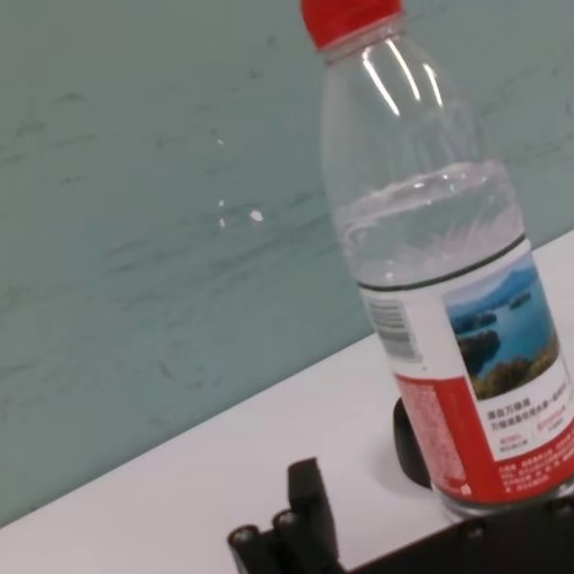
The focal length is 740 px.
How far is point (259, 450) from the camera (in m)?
0.47
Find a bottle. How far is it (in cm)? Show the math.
Pixel: (424, 209)
Edge pixels: (352, 272), (522, 222)
Size in pixels = sqrt((522 - 352)^2 + (272 - 222)^2) = 177 px
Real size: about 6.0 cm
Distance from the camera = focal length * real size / size in pixels = 740 * 6.0 / 177 = 25.1 cm
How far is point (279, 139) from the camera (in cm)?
53.5
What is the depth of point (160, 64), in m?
0.49
